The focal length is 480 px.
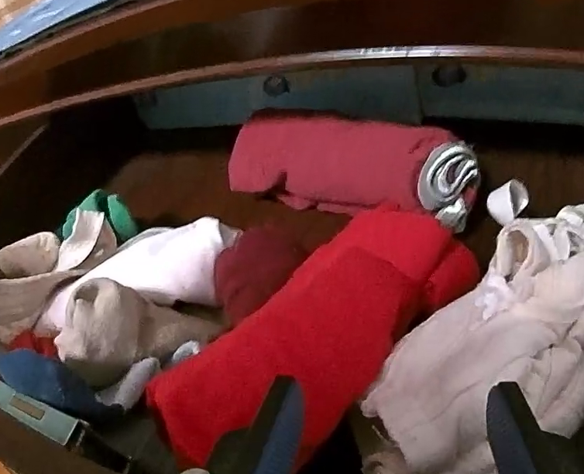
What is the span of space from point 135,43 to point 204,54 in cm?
4.6

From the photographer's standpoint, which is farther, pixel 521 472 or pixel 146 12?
pixel 146 12

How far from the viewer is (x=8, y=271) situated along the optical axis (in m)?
0.224

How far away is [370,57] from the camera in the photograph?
22.2cm

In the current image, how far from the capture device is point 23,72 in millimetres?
307

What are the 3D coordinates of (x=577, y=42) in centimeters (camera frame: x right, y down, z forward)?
(12.2, -9.1, 17.3)

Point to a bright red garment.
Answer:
[324,333]

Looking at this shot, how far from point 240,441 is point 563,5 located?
0.653 feet

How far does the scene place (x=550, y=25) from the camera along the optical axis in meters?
0.172

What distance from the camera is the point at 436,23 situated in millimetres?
195

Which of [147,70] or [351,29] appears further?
[147,70]

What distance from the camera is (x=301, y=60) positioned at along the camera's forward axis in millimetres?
239

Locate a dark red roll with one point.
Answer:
[340,170]

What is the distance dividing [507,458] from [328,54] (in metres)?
0.204

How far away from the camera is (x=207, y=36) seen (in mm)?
243

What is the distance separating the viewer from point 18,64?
11.80 inches

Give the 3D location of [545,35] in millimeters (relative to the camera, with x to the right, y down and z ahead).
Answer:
(108, -93, 178)

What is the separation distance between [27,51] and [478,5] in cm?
31.0

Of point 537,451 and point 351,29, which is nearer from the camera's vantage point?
point 537,451
